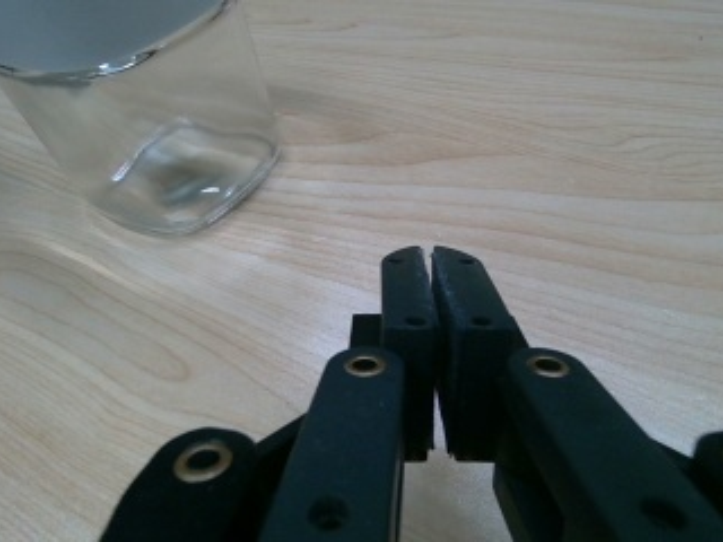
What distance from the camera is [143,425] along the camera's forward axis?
147mm

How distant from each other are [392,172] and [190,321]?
98mm

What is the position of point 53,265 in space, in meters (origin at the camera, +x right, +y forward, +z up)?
(-0.119, 0.195, 0.002)

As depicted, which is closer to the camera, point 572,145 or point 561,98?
point 572,145

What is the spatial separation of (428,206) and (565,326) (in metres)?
0.069

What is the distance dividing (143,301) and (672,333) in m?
0.173

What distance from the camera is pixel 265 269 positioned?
0.179 meters

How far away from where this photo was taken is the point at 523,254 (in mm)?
168

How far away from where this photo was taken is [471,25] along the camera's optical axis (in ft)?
0.907

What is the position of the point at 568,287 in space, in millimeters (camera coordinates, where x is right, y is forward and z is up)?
(67, 156, -5)

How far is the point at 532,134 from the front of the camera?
208 mm

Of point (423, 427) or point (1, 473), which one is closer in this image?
point (423, 427)

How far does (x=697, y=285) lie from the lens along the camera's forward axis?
0.150m

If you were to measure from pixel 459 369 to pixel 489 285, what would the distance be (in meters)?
0.021

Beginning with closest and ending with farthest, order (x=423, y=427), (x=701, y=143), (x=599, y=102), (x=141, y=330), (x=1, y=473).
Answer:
(x=423, y=427) → (x=1, y=473) → (x=141, y=330) → (x=701, y=143) → (x=599, y=102)

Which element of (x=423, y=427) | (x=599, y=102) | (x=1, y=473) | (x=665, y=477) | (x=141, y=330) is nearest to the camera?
(x=665, y=477)

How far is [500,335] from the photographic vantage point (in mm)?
75

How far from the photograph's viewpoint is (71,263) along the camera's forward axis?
195 millimetres

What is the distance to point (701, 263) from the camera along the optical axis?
15.5 centimetres

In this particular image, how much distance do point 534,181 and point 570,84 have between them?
7.3 cm

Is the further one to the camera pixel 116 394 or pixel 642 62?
pixel 642 62

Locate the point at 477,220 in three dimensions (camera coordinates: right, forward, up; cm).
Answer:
(4.3, 18.1, 1.9)
